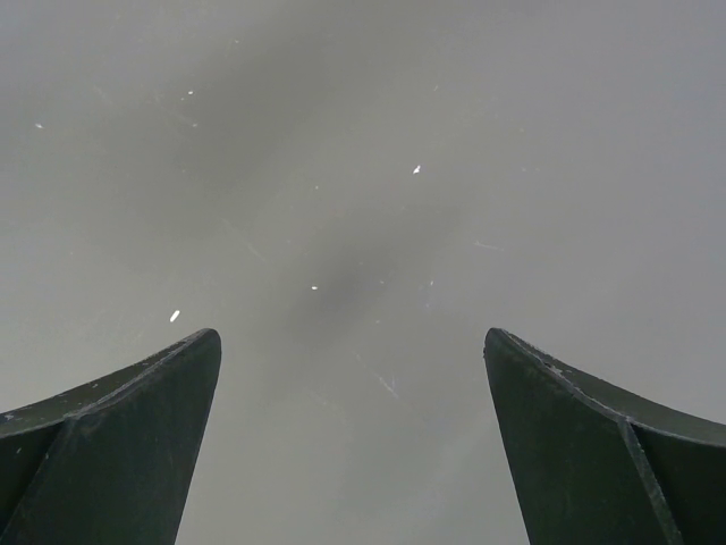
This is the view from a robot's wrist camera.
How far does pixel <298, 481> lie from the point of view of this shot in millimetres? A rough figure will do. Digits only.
292
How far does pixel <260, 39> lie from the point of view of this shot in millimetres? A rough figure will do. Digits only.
291
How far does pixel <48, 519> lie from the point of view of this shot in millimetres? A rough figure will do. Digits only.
67
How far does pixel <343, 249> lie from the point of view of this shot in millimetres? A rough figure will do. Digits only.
298
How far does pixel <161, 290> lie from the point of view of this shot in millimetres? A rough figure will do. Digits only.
280
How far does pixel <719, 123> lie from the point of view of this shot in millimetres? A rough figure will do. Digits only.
344
